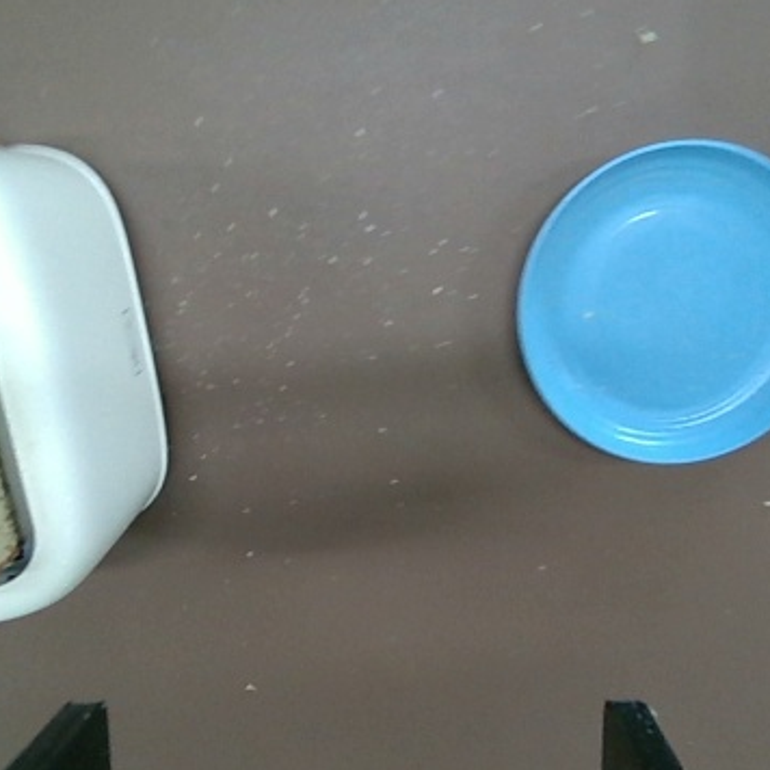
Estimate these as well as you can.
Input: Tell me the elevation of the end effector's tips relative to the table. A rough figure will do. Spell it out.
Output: thirty-eight centimetres
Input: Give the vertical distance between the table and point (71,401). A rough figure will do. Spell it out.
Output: fourteen centimetres
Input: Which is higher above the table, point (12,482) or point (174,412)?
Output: point (12,482)
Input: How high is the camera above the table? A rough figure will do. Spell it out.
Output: fifty-two centimetres
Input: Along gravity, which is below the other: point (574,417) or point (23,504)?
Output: point (574,417)
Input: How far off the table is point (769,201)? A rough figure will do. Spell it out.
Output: two centimetres
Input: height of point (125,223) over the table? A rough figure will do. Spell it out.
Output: zero centimetres
